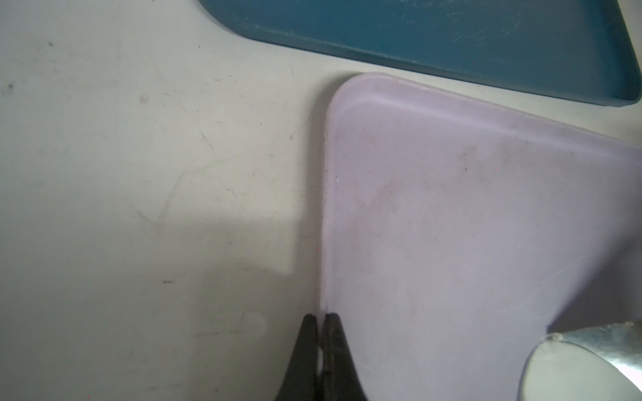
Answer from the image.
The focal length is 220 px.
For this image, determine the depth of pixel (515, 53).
Pixel (515, 53) sits about 168 mm away.
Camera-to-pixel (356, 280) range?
Roughly 106 mm.
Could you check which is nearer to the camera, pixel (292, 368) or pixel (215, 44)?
Pixel (292, 368) is closer.
